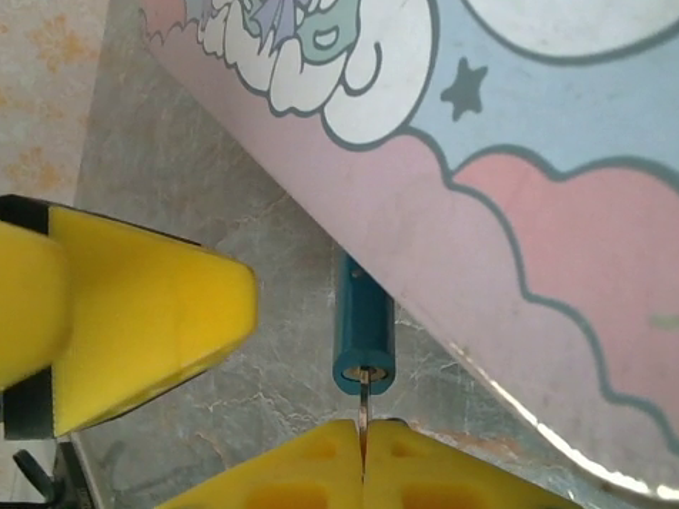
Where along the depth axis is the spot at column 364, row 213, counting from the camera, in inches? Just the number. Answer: 2.6
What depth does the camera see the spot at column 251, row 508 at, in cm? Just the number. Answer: 7.1
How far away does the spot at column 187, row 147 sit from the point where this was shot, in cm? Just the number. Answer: 32.9
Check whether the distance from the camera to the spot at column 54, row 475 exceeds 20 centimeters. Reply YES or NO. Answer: YES
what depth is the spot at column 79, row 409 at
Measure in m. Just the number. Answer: 0.137
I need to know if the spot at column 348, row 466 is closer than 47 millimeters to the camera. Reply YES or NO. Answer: NO
